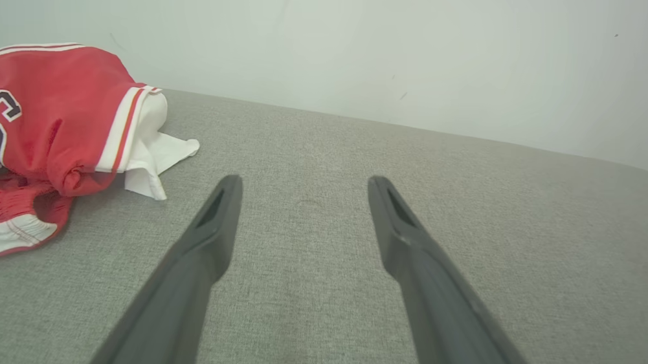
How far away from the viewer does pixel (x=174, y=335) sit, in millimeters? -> 60 millimeters from the camera.
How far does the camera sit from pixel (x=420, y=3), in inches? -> I'd say 22.7 inches.
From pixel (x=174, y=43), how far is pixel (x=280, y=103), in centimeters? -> That's roughly 23.7 centimeters.
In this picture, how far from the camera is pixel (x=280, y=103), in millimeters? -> Roughly 656 millimeters from the viewpoint.
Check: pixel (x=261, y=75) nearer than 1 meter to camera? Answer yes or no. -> Yes
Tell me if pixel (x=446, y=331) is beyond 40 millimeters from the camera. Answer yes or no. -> Yes
